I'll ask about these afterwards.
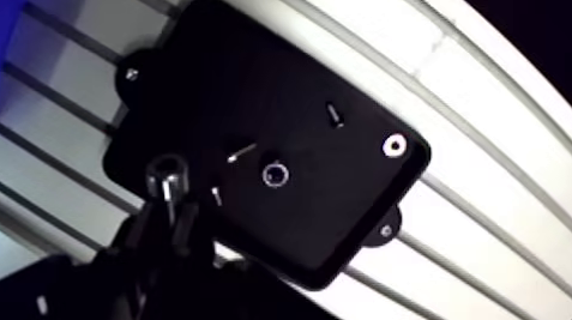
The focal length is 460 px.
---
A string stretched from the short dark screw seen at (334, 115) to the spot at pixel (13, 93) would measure 24 cm.
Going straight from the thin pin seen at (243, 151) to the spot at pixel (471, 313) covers 27 cm.
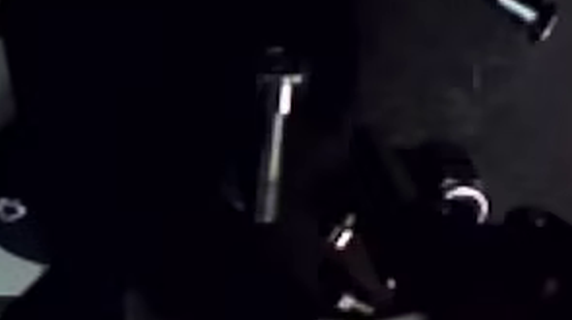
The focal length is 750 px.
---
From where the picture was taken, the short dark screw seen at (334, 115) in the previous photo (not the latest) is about 32 cm away.
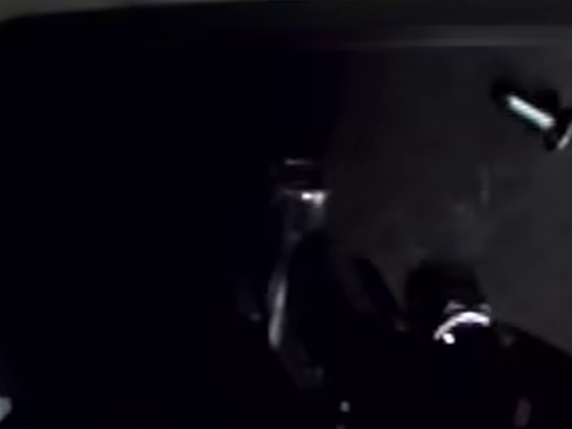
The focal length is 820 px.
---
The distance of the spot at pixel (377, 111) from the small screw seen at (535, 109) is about 4 cm.
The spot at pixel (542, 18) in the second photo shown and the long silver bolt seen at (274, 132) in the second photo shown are 7 cm apart.
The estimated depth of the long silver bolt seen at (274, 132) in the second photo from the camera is 18 cm.
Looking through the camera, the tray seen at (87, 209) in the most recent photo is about 18 cm away.
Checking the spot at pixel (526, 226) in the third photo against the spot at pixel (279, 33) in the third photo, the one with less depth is the spot at pixel (279, 33) in the third photo.
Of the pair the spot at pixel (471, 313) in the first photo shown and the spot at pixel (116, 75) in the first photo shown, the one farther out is the spot at pixel (471, 313) in the first photo shown.
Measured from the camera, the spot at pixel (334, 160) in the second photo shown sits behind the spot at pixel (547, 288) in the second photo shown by 7 cm.
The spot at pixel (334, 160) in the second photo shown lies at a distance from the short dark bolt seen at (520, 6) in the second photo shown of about 6 cm.
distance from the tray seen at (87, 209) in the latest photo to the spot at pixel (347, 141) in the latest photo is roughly 6 cm
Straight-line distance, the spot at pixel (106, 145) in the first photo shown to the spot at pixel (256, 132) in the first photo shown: 11 cm.
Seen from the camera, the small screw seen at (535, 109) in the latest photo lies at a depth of 17 cm.
